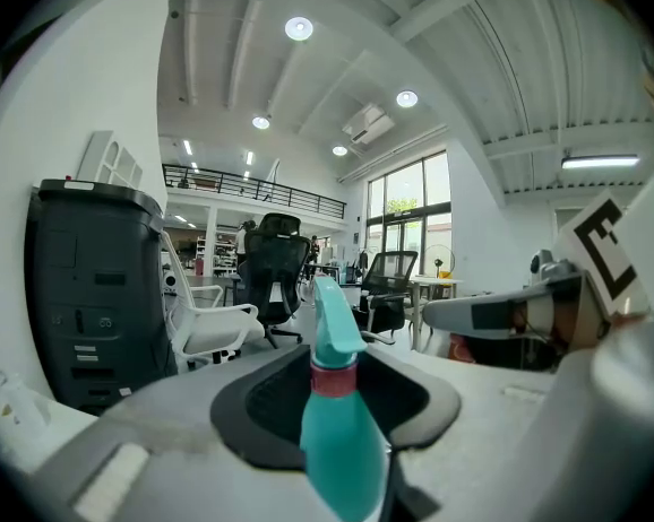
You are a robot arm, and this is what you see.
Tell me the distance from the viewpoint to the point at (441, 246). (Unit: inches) Depth: 151.5 in.
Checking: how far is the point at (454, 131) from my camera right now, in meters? Approximately 1.269 m.
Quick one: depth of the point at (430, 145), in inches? Somewhere near 147.4 in.
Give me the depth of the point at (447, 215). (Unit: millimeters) About 3804 mm from the camera.
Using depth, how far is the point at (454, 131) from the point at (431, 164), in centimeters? Best guess: 354.0 cm.
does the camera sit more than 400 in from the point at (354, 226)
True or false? False
